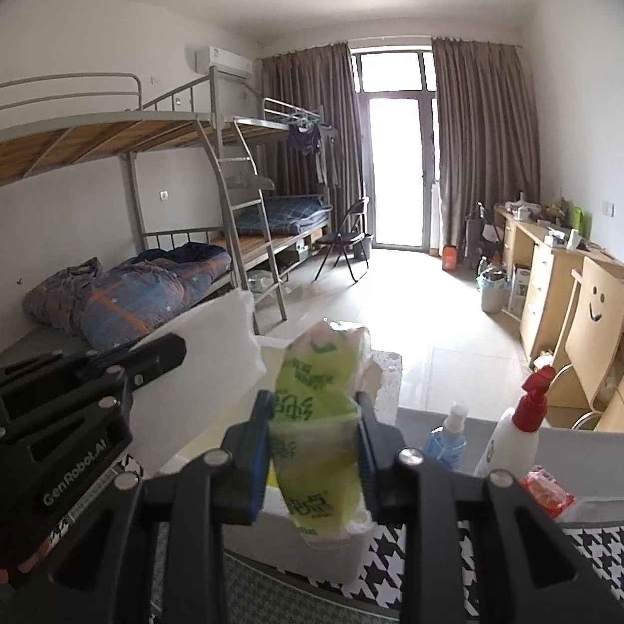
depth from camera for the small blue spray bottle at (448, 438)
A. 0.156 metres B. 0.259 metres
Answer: B
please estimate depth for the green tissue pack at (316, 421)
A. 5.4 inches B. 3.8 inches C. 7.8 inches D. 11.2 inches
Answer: B
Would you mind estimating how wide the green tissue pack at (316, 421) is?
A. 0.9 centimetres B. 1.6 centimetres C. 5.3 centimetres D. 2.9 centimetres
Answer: D
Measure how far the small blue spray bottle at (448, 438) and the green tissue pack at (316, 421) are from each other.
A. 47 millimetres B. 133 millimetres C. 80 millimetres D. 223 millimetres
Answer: D
